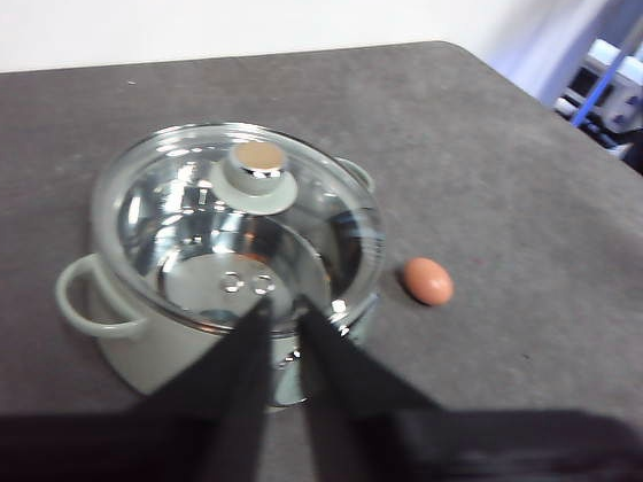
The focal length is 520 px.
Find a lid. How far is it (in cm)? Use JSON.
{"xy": [218, 217], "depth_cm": 51.9}
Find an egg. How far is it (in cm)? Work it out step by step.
Position in the image: (427, 280)
Edge pixels: (408, 262), (447, 301)
Apparent size = sqrt((447 - 408)^2 + (301 - 262)^2) = 55 px
Actual size: about 5.8 cm
Depth = focal length * actual size / apparent size = 520 * 5.8 / 55 = 54.8 cm
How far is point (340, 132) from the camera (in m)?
0.80
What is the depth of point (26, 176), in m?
0.60
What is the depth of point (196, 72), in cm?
83.9
